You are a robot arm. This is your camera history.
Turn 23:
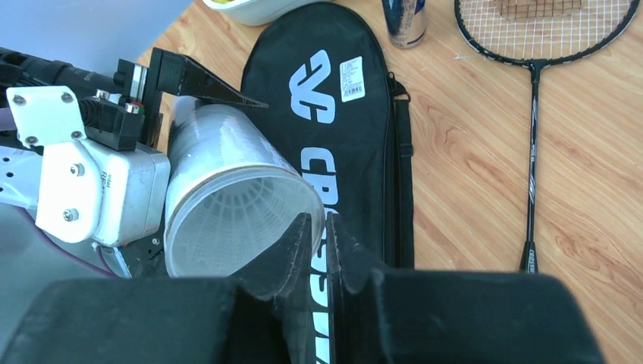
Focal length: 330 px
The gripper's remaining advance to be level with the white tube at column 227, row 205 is 21 millimeters.
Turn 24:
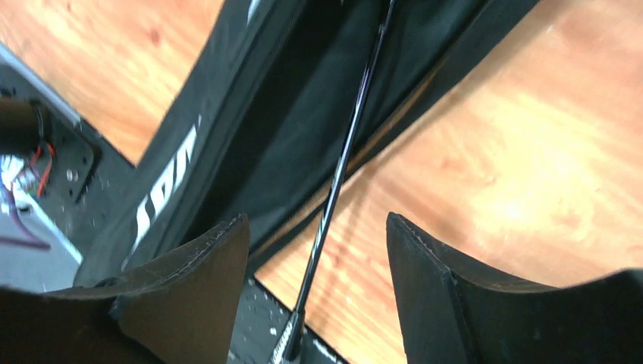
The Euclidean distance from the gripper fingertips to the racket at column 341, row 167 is 69 millimeters.
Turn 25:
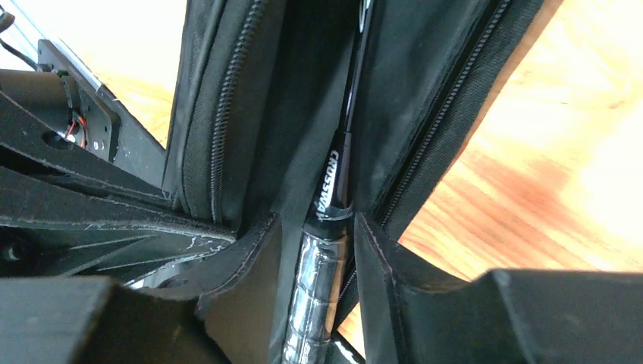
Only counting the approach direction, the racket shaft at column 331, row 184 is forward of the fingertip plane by 12 millimeters.
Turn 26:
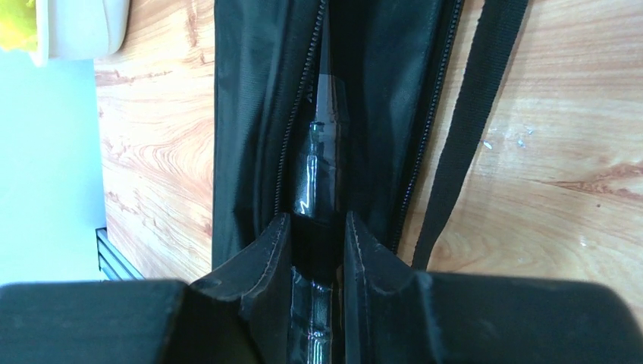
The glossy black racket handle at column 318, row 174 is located 31 millimeters from the end effector's fingertips.
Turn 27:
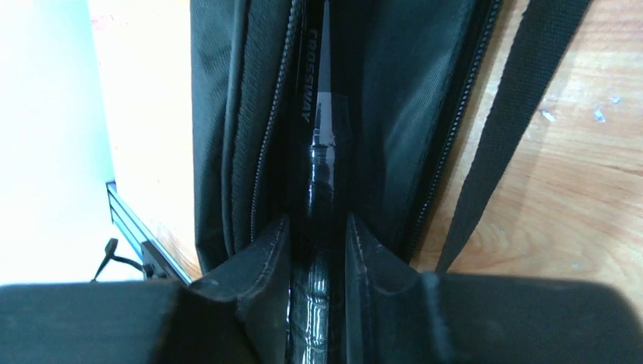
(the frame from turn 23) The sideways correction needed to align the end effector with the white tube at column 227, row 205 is 43 millimeters to the left.
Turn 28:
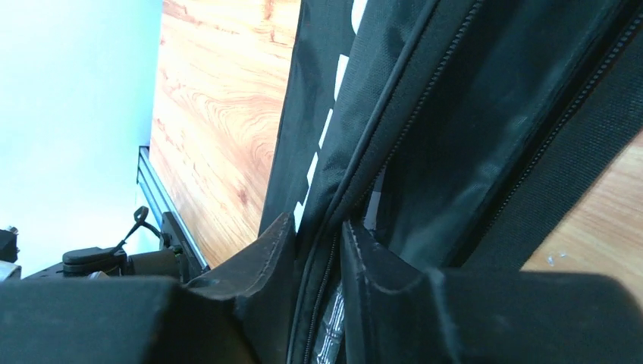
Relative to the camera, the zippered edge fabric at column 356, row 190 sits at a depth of 118 millimeters.
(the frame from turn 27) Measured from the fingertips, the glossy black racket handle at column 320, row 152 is 42 millimeters away.
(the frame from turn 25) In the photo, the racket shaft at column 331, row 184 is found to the right of the gripper.
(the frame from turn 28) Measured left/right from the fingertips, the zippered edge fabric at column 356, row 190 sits 20 millimeters to the right.
